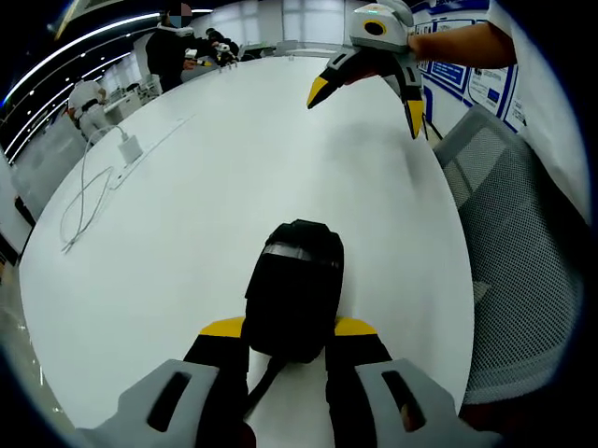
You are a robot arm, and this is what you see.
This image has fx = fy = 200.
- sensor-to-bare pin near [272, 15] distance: Not visible.
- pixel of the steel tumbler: Not in the image.
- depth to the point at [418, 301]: 0.153 m.
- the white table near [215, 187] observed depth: 0.242 m.
